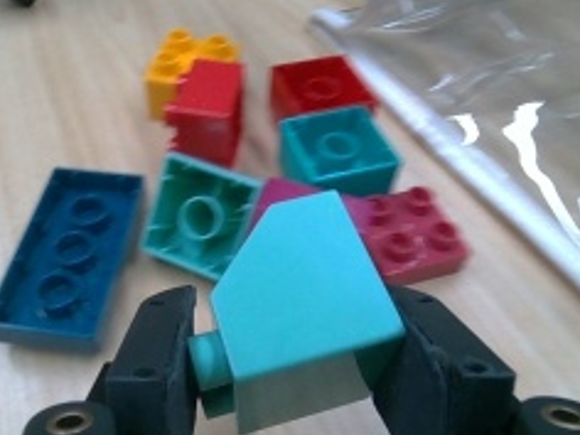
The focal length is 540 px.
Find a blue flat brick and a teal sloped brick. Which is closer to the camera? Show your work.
Blue flat brick: pixel (65, 254), depth ≈ 17.0 cm
Teal sloped brick: pixel (301, 301), depth ≈ 8.7 cm
Comparison: 8.7 < 17.0
Closer to the camera: teal sloped brick
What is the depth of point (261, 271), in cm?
9.1
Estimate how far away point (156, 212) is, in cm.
16.7
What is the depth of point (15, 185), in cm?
19.6
